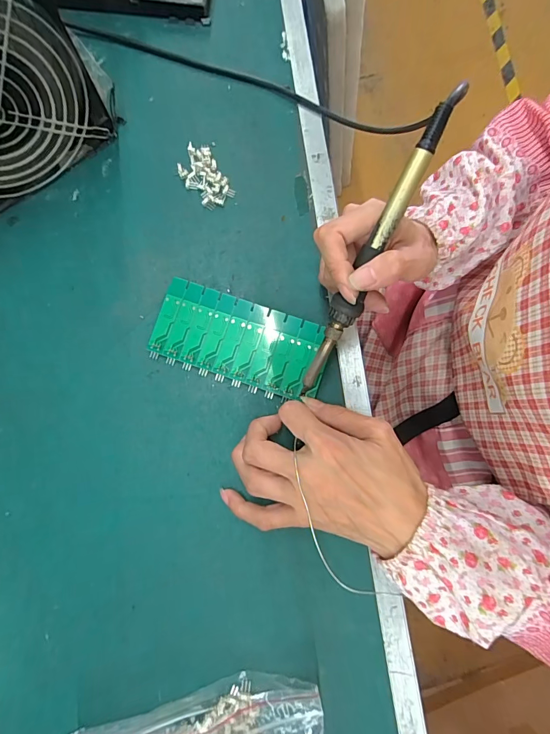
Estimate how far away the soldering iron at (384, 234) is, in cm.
25.2
